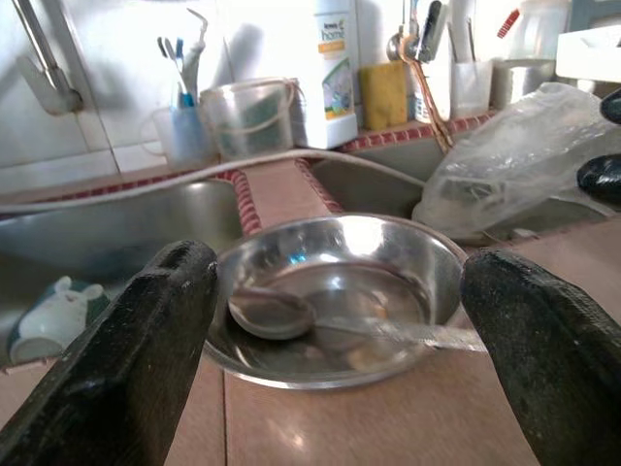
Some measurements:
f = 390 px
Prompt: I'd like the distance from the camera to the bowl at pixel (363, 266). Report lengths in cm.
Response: 25.8 cm

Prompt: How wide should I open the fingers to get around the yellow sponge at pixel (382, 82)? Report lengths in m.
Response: 0.068 m

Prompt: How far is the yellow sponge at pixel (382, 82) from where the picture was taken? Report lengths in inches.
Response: 22.9 in

